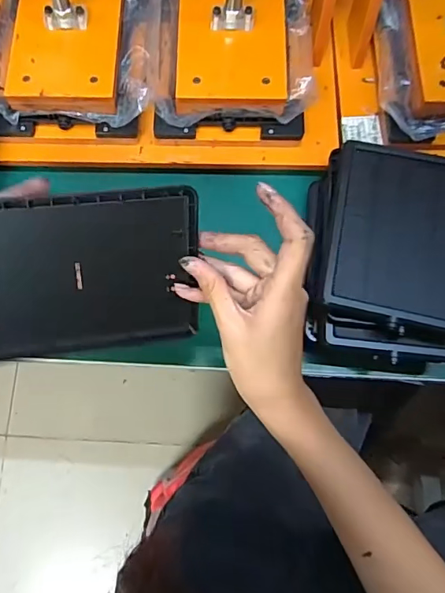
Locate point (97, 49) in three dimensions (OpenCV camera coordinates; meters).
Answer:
(-0.122, -0.238, 0.426)

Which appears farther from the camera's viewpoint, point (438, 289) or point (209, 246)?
point (438, 289)

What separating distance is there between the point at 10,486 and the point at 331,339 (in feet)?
3.232

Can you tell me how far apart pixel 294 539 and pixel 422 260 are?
0.284 metres

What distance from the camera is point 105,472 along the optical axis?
109.5 cm

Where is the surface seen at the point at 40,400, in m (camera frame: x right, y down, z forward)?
(-0.464, 0.261, 1.121)

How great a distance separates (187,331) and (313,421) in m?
0.112

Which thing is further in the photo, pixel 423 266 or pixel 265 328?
pixel 423 266

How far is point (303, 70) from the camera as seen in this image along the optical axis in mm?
470

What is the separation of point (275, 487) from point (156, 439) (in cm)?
67.8

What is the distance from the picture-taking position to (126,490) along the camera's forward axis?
108.6cm

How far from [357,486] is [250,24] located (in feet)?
1.349

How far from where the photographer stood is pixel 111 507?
1.072m

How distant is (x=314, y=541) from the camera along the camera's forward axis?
45.5cm

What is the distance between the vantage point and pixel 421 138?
0.449 metres

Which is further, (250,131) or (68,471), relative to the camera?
(68,471)

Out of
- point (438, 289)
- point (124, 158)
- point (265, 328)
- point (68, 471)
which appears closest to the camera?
point (265, 328)

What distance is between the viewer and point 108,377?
44.89 inches

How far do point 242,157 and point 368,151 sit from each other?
0.376 feet

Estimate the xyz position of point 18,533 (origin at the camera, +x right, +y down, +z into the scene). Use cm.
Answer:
(-47.6, 54.7, 102.7)

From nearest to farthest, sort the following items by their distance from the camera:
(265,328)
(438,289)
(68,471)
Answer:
(265,328) → (438,289) → (68,471)

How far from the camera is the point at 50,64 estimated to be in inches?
16.48

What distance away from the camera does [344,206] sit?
0.409m
